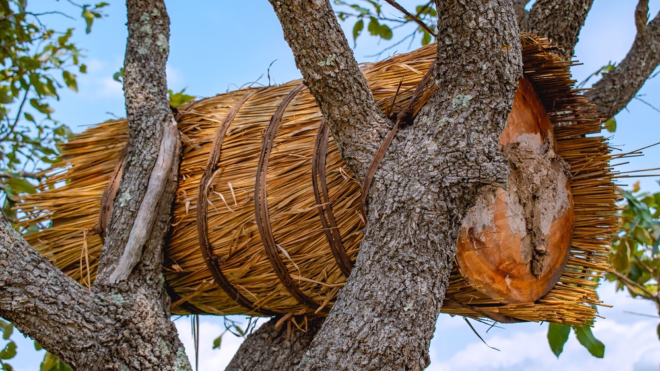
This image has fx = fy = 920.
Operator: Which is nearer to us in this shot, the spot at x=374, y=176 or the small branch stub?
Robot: The spot at x=374, y=176, by the look of it.
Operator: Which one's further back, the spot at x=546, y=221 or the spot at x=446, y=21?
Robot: My answer is the spot at x=546, y=221.
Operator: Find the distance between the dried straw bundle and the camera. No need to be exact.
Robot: Estimated at 1.4 meters.
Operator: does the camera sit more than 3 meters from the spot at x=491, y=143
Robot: nope
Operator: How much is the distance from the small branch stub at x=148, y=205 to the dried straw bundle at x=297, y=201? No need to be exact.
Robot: I'd say 0.3 meters.
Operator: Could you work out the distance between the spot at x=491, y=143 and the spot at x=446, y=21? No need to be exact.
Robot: Somewhere around 0.2 meters.
